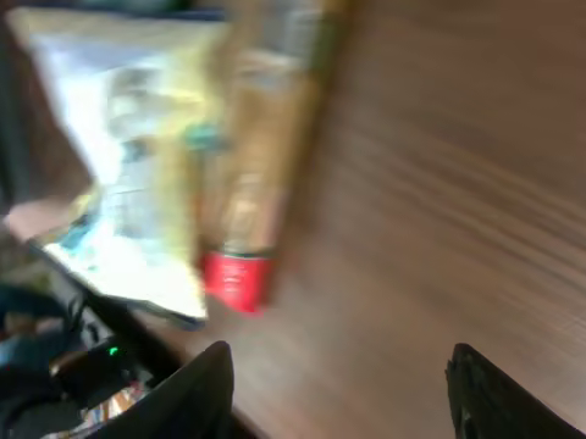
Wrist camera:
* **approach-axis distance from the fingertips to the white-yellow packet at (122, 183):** 159 mm.
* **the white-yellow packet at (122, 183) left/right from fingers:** 135 mm left.
